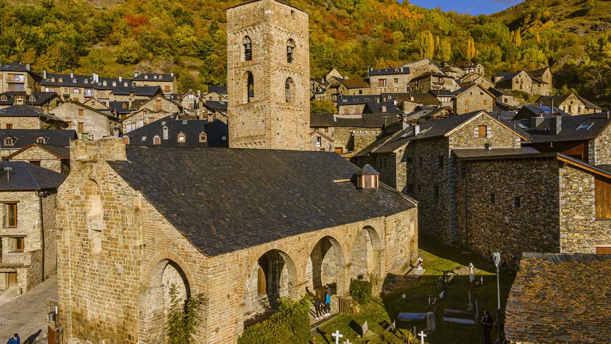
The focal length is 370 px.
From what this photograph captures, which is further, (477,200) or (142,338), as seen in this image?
(477,200)

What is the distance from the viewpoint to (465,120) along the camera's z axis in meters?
25.4

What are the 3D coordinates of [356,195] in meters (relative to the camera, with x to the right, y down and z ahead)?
(2.74, 1.28, 19.97)

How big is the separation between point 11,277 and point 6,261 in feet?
3.39

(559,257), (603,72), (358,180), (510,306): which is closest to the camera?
(510,306)

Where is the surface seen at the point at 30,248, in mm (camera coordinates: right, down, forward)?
(-17529, 4870, 23688)

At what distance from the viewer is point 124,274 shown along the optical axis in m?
12.0

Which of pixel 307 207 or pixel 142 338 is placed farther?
pixel 307 207

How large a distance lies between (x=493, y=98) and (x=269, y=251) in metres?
53.3

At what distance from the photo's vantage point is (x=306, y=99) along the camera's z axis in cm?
2547

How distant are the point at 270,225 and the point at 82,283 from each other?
275 inches

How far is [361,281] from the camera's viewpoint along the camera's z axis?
17375mm

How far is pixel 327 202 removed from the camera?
17.5 metres

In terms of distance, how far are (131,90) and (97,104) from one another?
38.1 feet

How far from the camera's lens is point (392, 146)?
110 feet

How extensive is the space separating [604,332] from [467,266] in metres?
14.4

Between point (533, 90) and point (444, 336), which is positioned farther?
point (533, 90)

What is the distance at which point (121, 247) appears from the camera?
12.0 meters

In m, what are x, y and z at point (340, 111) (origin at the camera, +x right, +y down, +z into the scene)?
(6.14, -10.67, 66.12)

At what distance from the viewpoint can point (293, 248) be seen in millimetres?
13953

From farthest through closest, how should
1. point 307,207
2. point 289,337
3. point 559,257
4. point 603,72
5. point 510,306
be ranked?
point 603,72, point 307,207, point 289,337, point 559,257, point 510,306

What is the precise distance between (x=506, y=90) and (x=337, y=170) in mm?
69871

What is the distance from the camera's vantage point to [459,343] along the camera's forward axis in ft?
42.5
